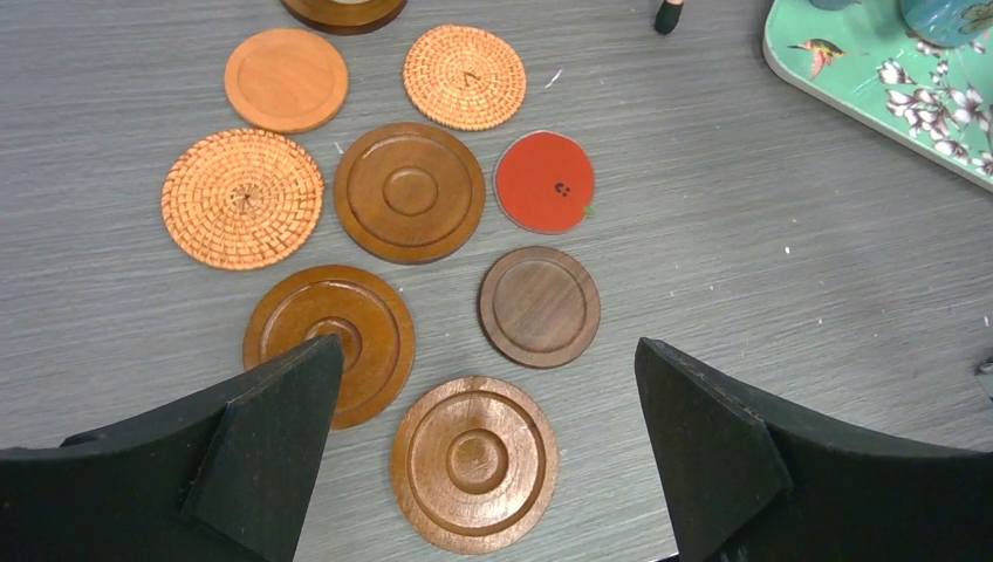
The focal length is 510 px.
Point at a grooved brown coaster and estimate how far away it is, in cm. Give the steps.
Position in the image: (333, 299)
Endpoints: (268, 293), (403, 385)
Span in pixels = sqrt((403 - 268)**2 + (385 - 293)**2) = 163 px
True span ~ 10.9 cm
Distance = focal length * true span / span in pixels = 510 * 10.9 / 163 = 34.1 cm
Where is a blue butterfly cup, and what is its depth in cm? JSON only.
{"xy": [950, 29], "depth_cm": 47.4}
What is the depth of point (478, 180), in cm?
37.8
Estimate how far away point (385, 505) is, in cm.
31.9
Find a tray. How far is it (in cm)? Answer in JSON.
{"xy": [911, 87], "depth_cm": 47.8}
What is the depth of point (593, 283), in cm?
37.5
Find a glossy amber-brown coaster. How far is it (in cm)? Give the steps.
Position in the image: (473, 461)
Endpoints: (391, 465), (557, 465)
Span in pixels = 557 - 391 = 166 px
True span ~ 10.8 cm
Distance = focal length * true span / span in pixels = 510 * 10.8 / 166 = 33.2 cm
